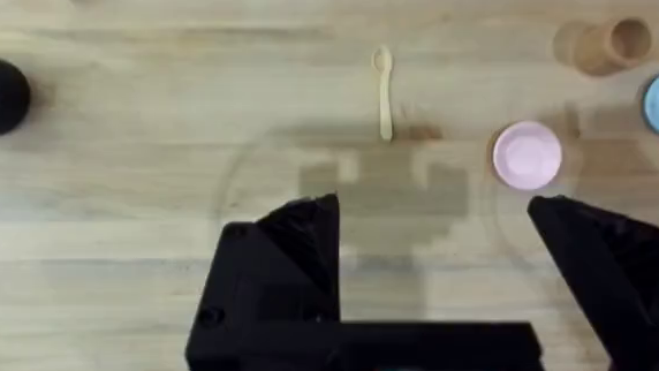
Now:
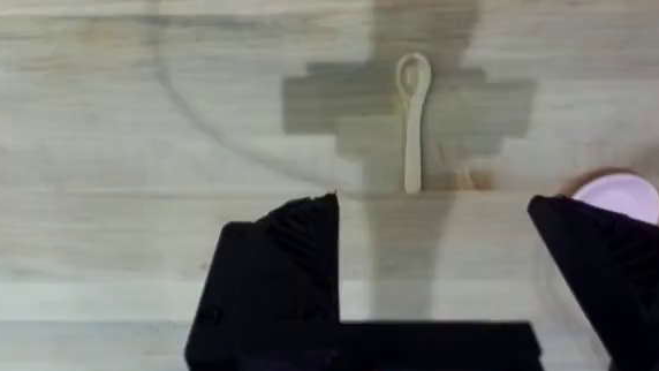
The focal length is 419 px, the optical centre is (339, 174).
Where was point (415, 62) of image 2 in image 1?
[382, 51]
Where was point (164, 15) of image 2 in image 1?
[231, 27]
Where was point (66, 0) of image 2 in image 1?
[175, 19]
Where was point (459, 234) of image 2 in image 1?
[423, 176]
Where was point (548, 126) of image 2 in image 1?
[472, 93]
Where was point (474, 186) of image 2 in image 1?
[429, 135]
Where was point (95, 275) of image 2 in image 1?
[149, 215]
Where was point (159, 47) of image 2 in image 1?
[226, 45]
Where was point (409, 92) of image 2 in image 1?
[380, 72]
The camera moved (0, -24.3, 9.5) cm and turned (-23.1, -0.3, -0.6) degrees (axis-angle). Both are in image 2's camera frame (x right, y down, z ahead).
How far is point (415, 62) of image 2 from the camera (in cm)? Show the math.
Same point in image 1: (382, 51)
Lens distortion: small
Without the rotation = (382, 51) rotated by (23.1, 0.3, 0.6) degrees = (398, -170)
Parallax in y = -170 - 62 = -232 px
Pixels from centre = -170 - 174 = -344 px
Depth = (focal length · move down - pixels from centre · move ahead) / parallax = (419 · (-24.3) - (-344) · 9.5) / (-232) = (-10181.7 - (-3268)) / (-232) = -6913.7 / (-232) = 29.8 cm
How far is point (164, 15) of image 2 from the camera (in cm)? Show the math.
Same point in image 1: (231, 27)
Lens distortion: small
Without the rotation = (231, 27) rotated by (23.1, 0.3, 0.6) degrees = (207, -210)
Parallax in y = -210 - 15 = -225 px
Pixels from centre = -210 - 174 = -384 px
Depth = (focal length · move down - pixels from centre · move ahead) / parallax = (419 · (-24.3) - (-384) · 9.5) / (-225) = (-10181.7 - (-3648)) / (-225) = -6533.7 / (-225) = 29.0 cm
